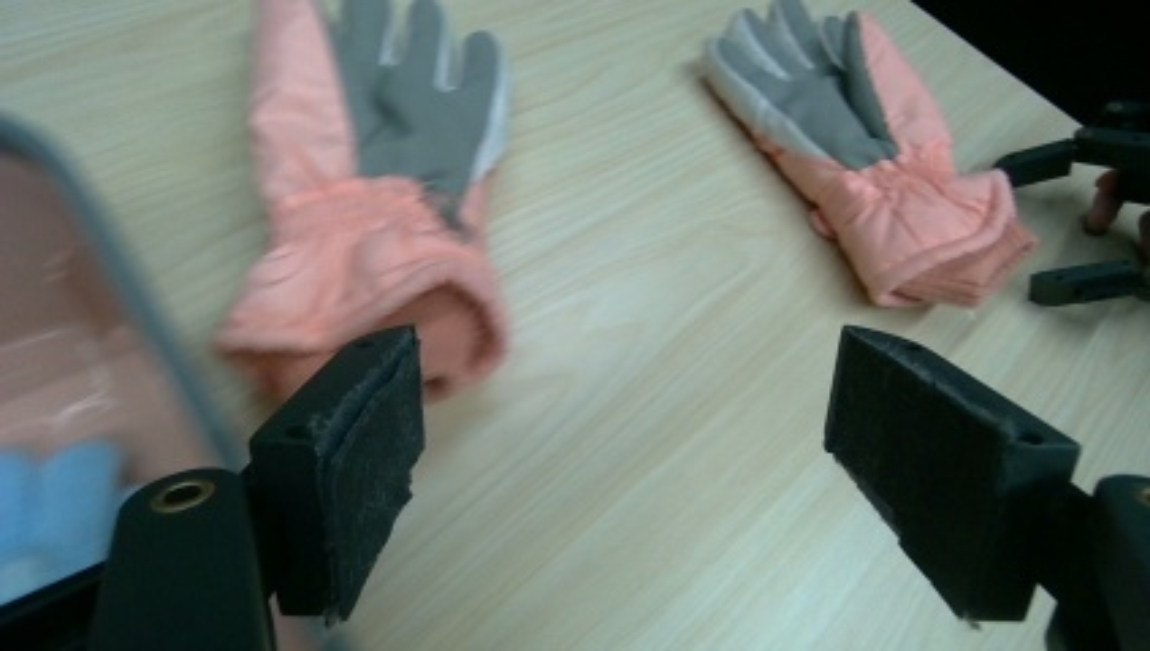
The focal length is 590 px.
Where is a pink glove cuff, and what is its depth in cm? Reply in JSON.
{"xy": [364, 269], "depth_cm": 18.7}
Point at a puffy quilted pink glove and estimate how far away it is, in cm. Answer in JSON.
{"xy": [817, 85], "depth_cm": 32.2}
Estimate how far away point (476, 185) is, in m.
0.24
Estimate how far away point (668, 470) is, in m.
0.23
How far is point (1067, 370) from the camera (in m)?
0.30
